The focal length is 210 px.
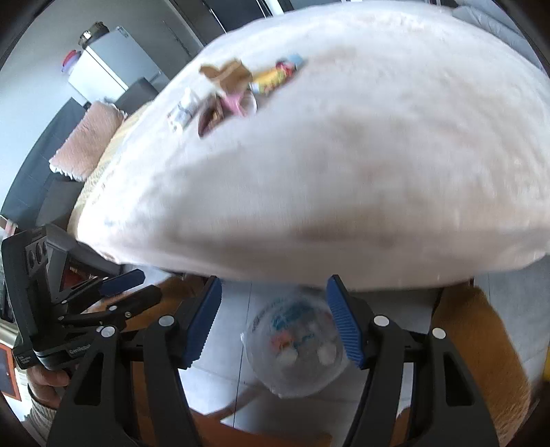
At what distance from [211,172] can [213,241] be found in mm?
83

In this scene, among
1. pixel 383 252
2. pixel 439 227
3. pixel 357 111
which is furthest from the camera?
pixel 357 111

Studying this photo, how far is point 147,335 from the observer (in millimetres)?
63

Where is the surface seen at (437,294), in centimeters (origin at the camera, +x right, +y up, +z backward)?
(46.8, -18.7, -43.8)

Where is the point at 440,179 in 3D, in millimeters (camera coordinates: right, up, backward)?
(134, 39, -125)

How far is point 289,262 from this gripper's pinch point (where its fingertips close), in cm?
8.7

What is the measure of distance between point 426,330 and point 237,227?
1.913 feet

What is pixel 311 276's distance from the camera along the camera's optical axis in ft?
0.822

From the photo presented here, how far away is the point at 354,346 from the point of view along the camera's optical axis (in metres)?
0.070

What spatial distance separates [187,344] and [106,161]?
4.775ft

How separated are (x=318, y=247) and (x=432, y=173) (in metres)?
0.117

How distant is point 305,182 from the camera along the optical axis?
6.84 inches

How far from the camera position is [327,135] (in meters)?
0.187

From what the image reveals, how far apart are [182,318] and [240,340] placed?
2.089 ft

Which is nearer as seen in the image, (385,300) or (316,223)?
(316,223)

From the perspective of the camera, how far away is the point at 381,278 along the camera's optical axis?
0.774 feet

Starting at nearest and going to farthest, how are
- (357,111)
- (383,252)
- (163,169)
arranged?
(383,252)
(357,111)
(163,169)

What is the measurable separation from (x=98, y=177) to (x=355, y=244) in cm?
136.0

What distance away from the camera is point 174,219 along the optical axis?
222mm

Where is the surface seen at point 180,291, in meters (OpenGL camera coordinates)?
(-0.272, -0.188, -0.571)

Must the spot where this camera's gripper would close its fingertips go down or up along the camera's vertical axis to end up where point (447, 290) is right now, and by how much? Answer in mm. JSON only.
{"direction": "down", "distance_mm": 117}

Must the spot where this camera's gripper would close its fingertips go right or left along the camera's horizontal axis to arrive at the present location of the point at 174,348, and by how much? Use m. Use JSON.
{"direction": "left", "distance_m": 0.037}

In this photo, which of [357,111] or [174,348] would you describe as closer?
[174,348]

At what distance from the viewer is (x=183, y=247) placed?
23.6 centimetres

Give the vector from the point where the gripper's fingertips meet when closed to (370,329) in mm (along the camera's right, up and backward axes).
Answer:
(38, -4, 58)

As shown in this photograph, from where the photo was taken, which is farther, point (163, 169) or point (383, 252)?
point (163, 169)

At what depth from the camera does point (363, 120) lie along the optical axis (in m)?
0.180
